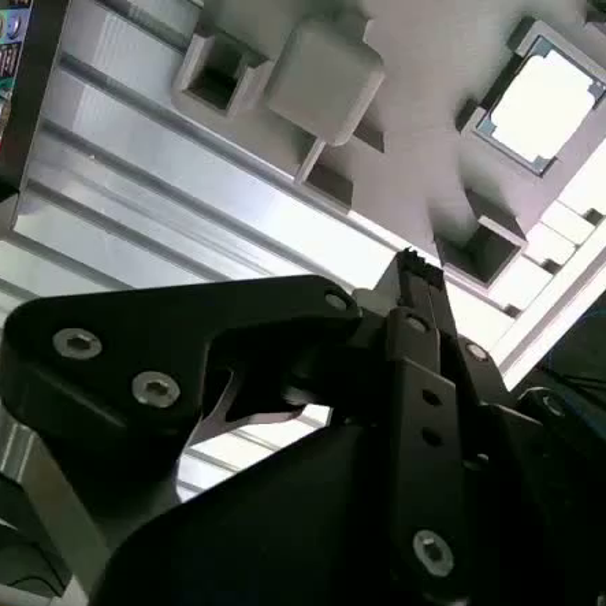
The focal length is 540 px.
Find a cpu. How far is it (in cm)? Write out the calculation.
Location: (546, 103)
Opposite edges: (508, 84), (575, 130)
Size in the image = sqrt((575 - 508)**2 + (130 - 84)**2) = 81 px
Real size ~ 4.4 cm
Depth = focal length * real size / size in the image = 540 * 4.4 / 81 = 29.3 cm
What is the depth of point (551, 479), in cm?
8.8
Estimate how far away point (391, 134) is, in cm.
29.9
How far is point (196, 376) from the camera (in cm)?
8.2
